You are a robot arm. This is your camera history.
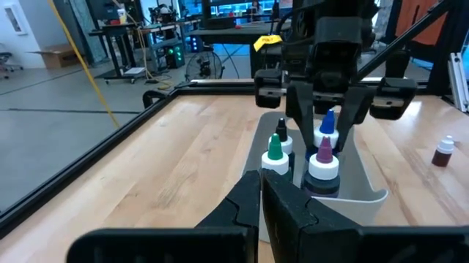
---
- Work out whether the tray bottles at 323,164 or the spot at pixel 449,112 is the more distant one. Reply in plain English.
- My answer is the spot at pixel 449,112.
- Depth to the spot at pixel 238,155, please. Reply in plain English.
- 430 mm.
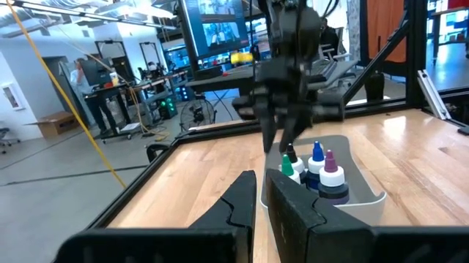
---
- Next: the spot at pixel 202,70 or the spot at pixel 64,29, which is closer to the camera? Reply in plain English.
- I'd say the spot at pixel 202,70.
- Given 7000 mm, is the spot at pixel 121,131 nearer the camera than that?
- yes
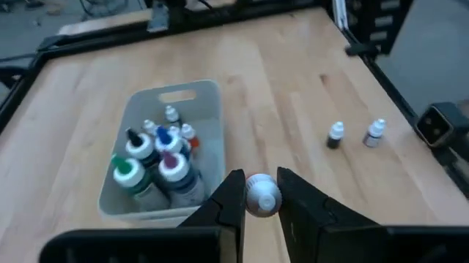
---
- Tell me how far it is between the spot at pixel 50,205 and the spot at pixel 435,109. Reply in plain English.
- Roughly 567 mm.
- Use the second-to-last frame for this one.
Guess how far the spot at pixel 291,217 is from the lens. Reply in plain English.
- The camera is 72 mm from the spot at pixel 291,217.
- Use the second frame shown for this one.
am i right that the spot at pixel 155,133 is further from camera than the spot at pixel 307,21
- yes
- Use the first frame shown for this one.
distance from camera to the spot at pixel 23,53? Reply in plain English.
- It's 4712 mm away.
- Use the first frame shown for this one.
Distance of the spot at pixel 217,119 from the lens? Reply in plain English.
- Somewhere near 575 mm.
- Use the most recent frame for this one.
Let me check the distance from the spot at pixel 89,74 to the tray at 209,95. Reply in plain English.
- Roughly 368 mm in a straight line.
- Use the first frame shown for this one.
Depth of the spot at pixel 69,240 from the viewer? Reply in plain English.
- I'd estimate 289 mm.
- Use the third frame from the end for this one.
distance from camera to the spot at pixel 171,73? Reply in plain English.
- It's about 3992 mm away.
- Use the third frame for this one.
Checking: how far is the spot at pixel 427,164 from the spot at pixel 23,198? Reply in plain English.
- Estimated: 607 mm.
